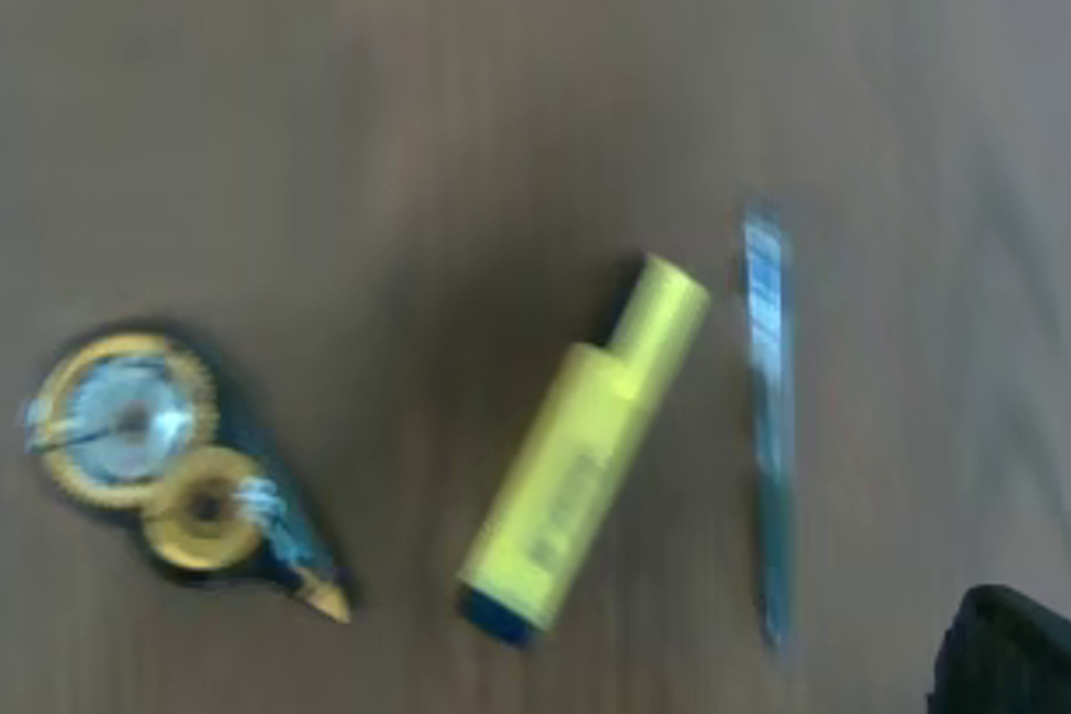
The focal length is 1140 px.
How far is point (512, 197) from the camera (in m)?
0.325
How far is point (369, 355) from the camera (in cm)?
30.4
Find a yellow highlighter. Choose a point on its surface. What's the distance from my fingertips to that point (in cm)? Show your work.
Where the fingertips would meet: pixel (385, 650), depth ~ 9.5 cm
Yellow highlighter: pixel (617, 372), depth ~ 32.3 cm
Forward = object depth - fingertip depth = 32.3 - 9.5 = 22.8 cm
Right of the fingertips ~ 6.3 cm
Down from the fingertips ~ 0.2 cm
Distance = sqrt(forward**2 + right**2 + down**2) = sqrt(22.8**2 + 6.3**2 + 0.2**2) = 23.7 cm
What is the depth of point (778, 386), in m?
0.367
